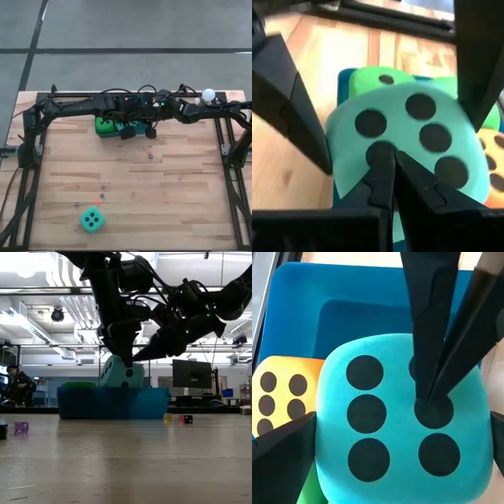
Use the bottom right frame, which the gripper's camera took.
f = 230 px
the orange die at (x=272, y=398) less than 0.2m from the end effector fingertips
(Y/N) Y.
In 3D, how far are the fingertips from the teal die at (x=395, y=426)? It measures 1.3cm.
